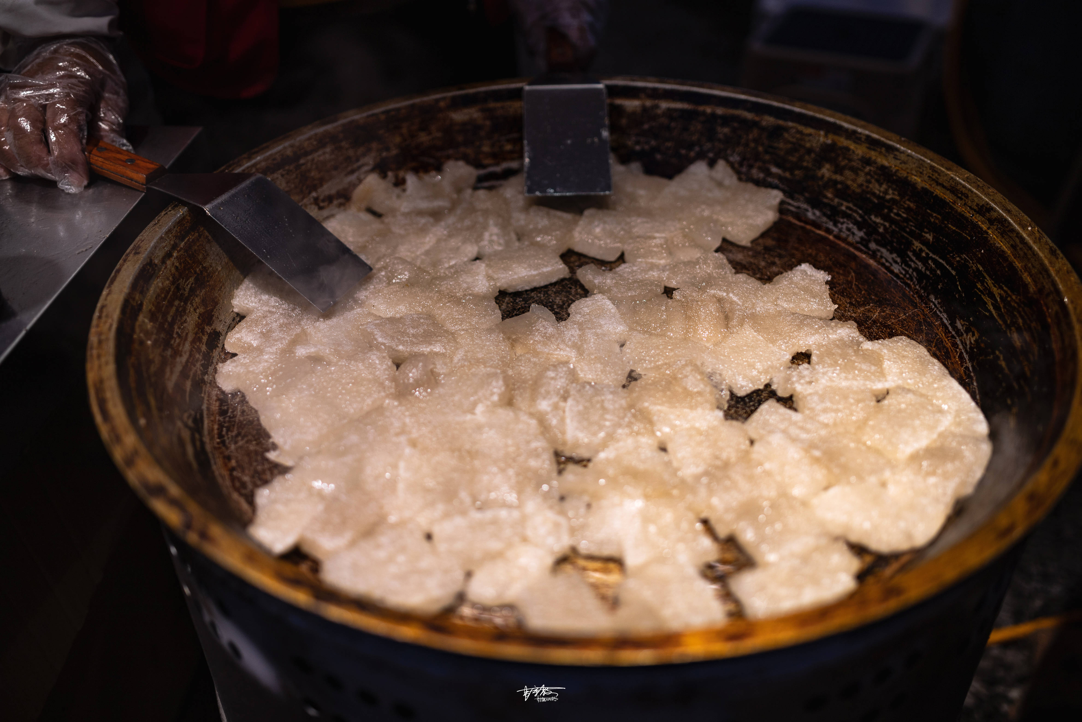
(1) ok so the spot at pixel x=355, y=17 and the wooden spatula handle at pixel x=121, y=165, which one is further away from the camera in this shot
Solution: Farther: the spot at pixel x=355, y=17
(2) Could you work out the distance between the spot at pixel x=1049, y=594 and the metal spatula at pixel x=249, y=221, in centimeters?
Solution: It's about 82.9 centimeters.
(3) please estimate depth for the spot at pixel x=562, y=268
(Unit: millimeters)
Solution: The camera is 677 millimeters from the spot at pixel x=562, y=268.
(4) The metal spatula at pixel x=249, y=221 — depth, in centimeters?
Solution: The depth is 59.9 centimeters.
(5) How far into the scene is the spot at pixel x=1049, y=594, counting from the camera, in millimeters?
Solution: Somewhere near 844 millimeters.
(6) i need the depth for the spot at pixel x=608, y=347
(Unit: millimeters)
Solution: The depth is 603 millimeters.
